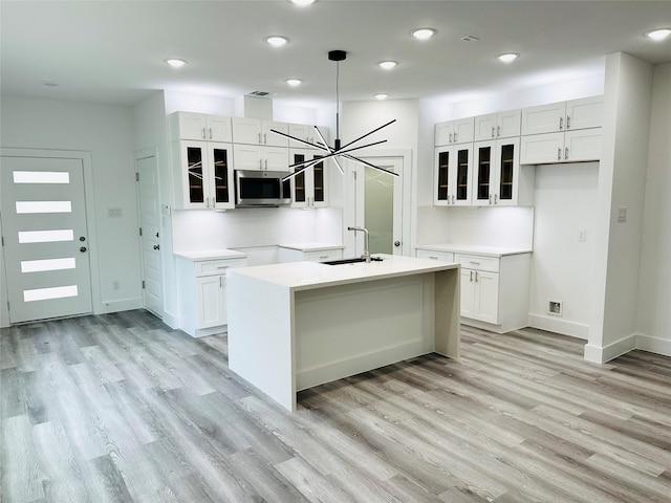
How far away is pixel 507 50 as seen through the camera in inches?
149

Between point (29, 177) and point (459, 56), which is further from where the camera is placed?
point (29, 177)

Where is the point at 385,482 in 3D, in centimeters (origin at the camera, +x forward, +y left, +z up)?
(246, -26, -123)

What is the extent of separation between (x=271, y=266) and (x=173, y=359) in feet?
4.41

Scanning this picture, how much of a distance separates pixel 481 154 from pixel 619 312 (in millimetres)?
2215

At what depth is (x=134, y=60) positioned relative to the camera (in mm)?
3965

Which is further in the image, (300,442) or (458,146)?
(458,146)

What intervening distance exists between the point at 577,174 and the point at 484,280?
1454 mm

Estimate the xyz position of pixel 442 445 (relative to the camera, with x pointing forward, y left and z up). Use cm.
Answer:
(282, -66, -119)

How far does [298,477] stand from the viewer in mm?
2514

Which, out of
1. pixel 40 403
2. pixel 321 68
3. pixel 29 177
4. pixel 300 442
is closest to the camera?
pixel 300 442

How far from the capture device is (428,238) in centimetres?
599

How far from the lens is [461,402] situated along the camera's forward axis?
3.41 metres

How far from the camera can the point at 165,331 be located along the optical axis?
5.30m

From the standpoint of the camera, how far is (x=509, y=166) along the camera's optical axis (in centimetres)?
514

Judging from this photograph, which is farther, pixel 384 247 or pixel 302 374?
pixel 384 247

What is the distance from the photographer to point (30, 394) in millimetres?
3615

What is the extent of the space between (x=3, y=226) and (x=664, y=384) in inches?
272

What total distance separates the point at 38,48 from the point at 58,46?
195mm

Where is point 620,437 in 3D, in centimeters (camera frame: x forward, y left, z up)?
(292, -180, -117)

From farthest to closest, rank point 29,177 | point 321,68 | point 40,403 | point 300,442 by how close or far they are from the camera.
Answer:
point 29,177, point 321,68, point 40,403, point 300,442

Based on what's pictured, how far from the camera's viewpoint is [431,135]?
5883mm

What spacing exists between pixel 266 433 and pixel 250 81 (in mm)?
3431
